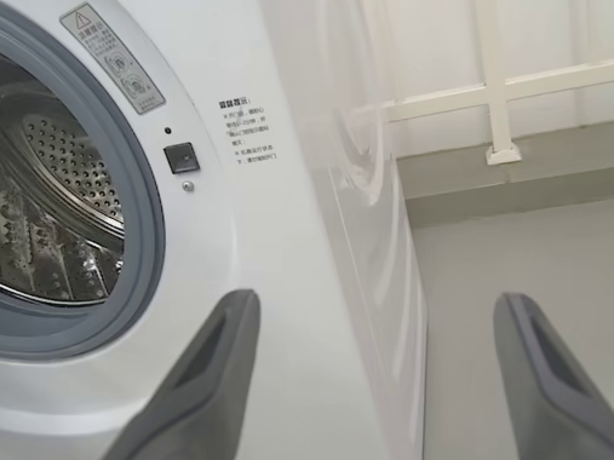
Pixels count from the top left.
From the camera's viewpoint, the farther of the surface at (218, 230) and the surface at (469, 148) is the surface at (469, 148).
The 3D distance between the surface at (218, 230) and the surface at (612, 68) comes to nine hundred fifteen millimetres.
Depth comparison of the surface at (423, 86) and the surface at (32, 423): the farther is the surface at (423, 86).
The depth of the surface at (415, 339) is seven hundred seventy-three millimetres.
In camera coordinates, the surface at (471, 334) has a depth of eight hundred seventy-seven millimetres.
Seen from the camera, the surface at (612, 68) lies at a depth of one thousand forty-nine millimetres.
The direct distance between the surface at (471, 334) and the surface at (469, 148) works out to five hundred twenty-three millimetres.
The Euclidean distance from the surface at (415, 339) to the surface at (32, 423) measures four hundred forty-five millimetres.
